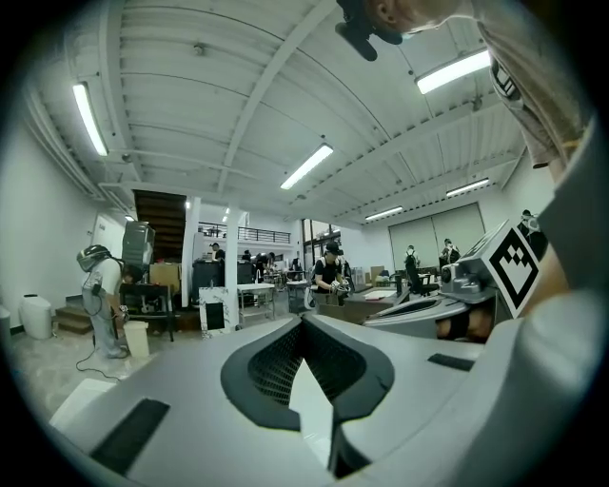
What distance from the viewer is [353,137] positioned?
70.75 inches

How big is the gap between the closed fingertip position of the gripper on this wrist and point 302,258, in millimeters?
5159

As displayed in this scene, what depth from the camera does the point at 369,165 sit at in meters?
2.146

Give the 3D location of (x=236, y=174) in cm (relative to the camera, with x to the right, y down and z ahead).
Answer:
(-133.4, -136.0, 249.7)

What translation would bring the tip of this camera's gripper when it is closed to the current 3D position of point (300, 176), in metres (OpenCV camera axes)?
(-0.082, -1.160, 2.110)

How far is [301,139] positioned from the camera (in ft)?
6.051

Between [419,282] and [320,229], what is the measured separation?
3.574 metres

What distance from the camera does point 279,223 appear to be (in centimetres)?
519.7

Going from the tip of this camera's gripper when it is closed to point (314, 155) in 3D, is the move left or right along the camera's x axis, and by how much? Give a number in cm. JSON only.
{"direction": "right", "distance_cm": 12.5}

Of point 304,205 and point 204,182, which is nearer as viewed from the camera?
point 204,182

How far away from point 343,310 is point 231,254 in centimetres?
240.8

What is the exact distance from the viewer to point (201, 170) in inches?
86.17

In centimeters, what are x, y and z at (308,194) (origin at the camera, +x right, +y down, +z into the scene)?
(9.6, -118.9, 334.1)

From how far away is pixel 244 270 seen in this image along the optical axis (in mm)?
3152

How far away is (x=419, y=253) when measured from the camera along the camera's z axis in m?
4.471

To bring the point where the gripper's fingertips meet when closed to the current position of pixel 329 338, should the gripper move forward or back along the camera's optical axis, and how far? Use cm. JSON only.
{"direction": "back", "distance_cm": 4.1}

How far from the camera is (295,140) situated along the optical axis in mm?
1855

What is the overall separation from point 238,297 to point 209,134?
2905 millimetres

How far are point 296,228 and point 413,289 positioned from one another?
417.8cm

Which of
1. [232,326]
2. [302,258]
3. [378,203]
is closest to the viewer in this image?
[232,326]

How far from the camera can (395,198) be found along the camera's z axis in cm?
351.4

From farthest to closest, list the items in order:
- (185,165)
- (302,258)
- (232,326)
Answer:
(302,258) > (232,326) > (185,165)

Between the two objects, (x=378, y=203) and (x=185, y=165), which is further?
(x=378, y=203)

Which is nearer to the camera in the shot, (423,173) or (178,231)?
(423,173)

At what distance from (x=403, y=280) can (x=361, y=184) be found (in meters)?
4.007

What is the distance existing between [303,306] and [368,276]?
3561 mm

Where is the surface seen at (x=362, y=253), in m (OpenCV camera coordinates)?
(2.389, 0.400, 5.750)
